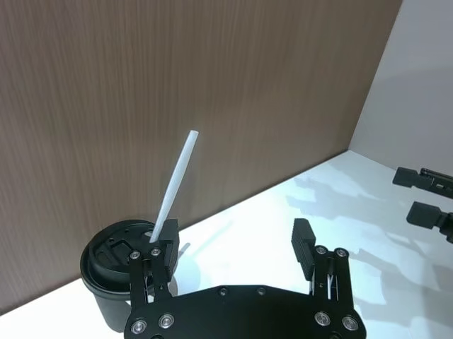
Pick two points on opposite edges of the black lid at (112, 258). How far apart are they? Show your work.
Physical size ~ 7.7 cm
Endpoints: (98, 295), (127, 220)
Size in pixels = sqrt((127 - 98)**2 + (295 - 220)**2) = 80 px
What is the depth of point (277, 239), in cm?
43.2
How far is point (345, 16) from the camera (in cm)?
45.9
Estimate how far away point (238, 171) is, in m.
0.460
